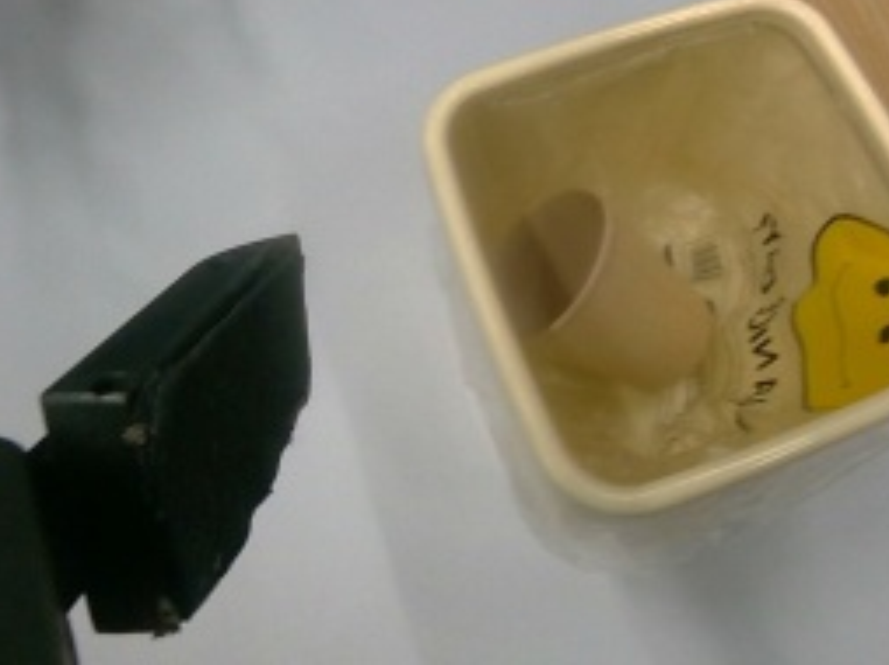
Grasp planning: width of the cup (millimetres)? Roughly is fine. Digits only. 61
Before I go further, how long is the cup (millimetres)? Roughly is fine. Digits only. 102
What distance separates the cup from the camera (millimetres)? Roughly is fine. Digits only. 299
